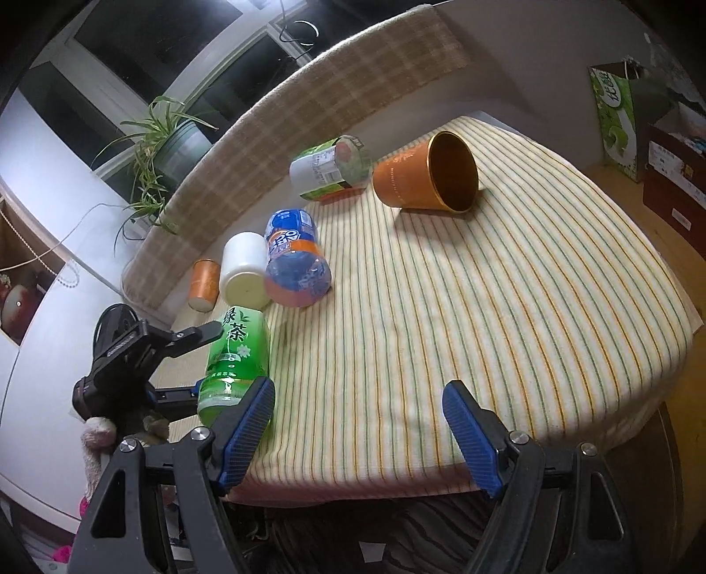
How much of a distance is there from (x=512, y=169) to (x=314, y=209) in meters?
0.301

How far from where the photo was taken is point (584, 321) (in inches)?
4.55

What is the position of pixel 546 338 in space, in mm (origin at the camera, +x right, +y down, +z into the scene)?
(112, 19, 128)

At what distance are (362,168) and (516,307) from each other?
291mm

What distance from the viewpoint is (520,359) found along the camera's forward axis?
133 mm

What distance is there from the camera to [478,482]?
2.70 inches

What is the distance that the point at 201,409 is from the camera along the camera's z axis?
7.10 inches

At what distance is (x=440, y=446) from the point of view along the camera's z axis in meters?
0.135

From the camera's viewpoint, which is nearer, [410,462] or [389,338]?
[410,462]

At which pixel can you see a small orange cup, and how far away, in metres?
(204,285), 0.450 metres

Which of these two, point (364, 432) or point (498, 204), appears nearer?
point (364, 432)

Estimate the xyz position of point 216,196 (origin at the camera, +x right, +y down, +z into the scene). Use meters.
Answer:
(-0.254, -0.203, 0.425)

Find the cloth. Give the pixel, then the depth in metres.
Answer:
(486, 309), 0.163 metres

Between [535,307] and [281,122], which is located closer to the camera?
[535,307]

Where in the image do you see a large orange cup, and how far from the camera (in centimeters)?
(428, 177), 18.5 centimeters

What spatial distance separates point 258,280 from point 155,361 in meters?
0.156

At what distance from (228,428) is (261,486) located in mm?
181

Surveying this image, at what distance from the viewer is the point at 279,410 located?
22.5cm

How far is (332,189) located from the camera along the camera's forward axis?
0.345 metres

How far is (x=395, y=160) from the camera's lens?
0.723 ft
